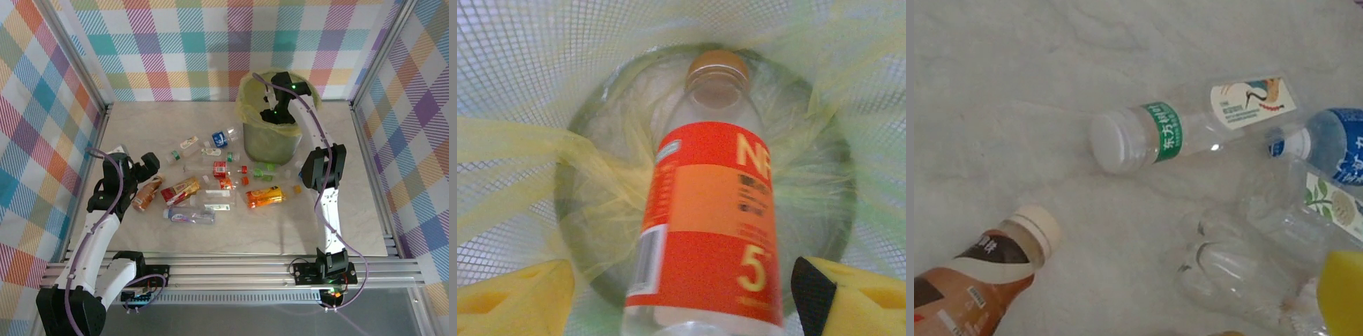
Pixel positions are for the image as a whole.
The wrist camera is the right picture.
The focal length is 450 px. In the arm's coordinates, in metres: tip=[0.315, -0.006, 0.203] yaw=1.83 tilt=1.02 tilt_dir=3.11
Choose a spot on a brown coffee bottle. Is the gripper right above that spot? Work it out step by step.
Brown coffee bottle: pixel (938, 312)
Where the gripper would land: (960, 318)
Gap right in the picture ≈ -0.010 m
Gap up in the picture ≈ 0.003 m
Picture right, in the arm's axes = (cos(yaw), sin(yaw)) = (cos(1.83), sin(1.83)) = (-0.256, 0.967)
Picture up, in the arm's axes = (-sin(yaw), cos(yaw)) = (-0.967, -0.256)
Move = gap right × picture right + gap up × picture up = -0.010 × (-0.256, 0.967) + 0.003 × (-0.967, -0.256) = (0.000, -0.010) m
New position = tip + move = (0.315, -0.006) + (0.000, -0.010) = (0.315, -0.016) m
Distance to move = √(0.000² + (-0.010)²) = 0.010 m
Lined up (within 0.02 m)? 0.010 < 0.02, so yes
